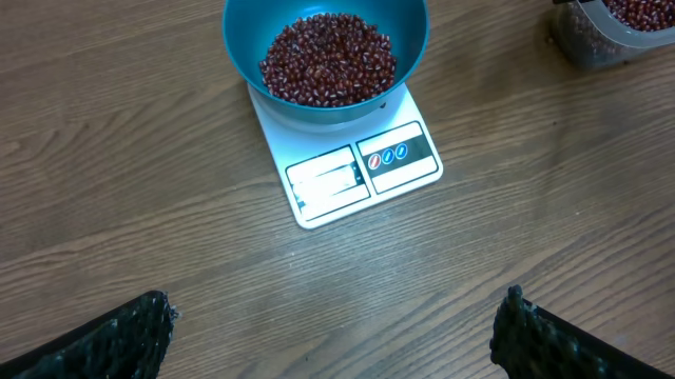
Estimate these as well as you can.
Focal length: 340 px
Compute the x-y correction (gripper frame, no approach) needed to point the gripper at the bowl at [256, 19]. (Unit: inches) Left by 3.0 inches / up by 3.0 inches.
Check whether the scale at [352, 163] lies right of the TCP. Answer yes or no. Yes.
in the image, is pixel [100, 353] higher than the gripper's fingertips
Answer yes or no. No.
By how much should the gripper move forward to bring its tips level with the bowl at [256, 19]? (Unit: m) 0.277 metres.
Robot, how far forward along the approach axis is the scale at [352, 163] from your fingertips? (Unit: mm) 237 millimetres.
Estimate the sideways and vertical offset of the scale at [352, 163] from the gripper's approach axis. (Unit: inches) Right by 0.5 inches / down by 2.0 inches.
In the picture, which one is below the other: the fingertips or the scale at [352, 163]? The fingertips.
